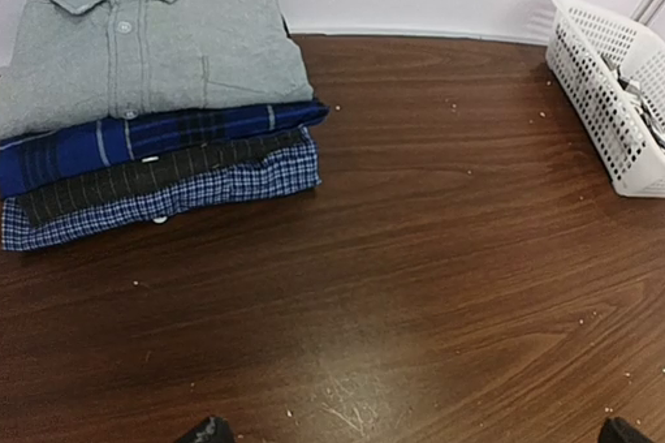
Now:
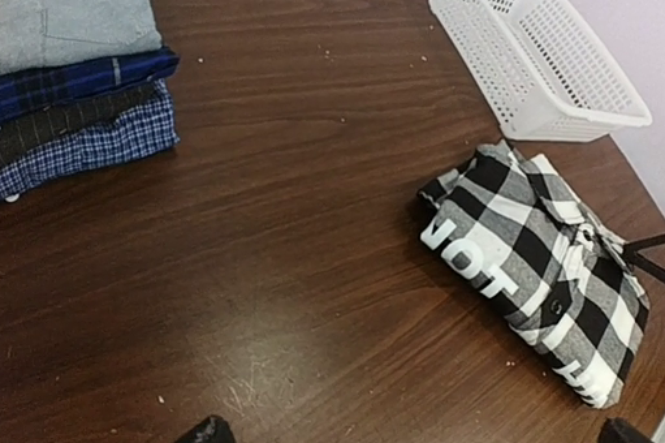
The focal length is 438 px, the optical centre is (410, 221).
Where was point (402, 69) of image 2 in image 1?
[523, 125]
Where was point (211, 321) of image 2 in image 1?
[343, 348]
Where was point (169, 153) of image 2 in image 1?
[310, 192]
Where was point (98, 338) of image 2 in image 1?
[235, 353]
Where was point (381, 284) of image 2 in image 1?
[499, 327]
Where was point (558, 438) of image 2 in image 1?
out of view
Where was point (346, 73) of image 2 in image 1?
[472, 127]
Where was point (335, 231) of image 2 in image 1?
[460, 275]
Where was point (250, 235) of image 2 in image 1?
[383, 273]
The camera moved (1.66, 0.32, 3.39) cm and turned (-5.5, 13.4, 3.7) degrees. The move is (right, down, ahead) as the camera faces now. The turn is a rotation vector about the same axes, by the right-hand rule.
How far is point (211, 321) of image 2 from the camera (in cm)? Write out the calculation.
In image 1: (343, 348)
Lens distortion: too large to triangulate
Depth: about 27.1 cm
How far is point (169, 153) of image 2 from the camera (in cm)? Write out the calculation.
In image 1: (310, 192)
Lens distortion: too large to triangulate
Depth: about 31.2 cm
